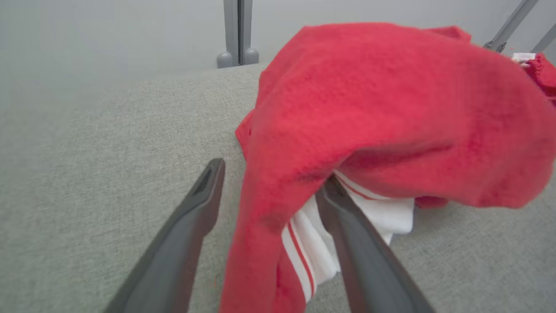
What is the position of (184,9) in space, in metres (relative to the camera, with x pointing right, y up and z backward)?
(-0.189, 0.297, -0.434)

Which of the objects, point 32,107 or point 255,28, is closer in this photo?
point 32,107

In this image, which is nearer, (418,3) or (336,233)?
(336,233)

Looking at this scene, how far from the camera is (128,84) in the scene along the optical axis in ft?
0.781

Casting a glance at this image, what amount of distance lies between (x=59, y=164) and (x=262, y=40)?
0.510 m

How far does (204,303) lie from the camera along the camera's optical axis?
0.118 m

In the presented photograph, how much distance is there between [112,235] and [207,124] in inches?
4.26

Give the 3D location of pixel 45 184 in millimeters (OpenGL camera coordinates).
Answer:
(-165, -20, -151)

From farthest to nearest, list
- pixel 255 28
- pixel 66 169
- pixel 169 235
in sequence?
pixel 255 28 > pixel 66 169 > pixel 169 235

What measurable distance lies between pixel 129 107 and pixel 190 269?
200 millimetres

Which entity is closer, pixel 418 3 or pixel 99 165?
pixel 99 165

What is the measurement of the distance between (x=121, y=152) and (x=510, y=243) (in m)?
0.298

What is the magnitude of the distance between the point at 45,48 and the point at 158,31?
213 millimetres

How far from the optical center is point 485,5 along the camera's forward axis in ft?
2.190

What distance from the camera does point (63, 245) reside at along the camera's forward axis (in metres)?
0.128

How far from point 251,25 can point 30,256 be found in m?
0.545

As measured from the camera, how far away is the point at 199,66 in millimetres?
535

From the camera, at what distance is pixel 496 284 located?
0.458ft

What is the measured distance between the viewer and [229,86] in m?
0.243

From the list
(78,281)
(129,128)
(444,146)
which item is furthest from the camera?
(129,128)

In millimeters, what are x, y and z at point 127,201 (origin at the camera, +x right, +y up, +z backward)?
(-100, -30, -148)

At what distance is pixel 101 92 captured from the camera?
8.84 inches

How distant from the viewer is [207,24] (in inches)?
18.52
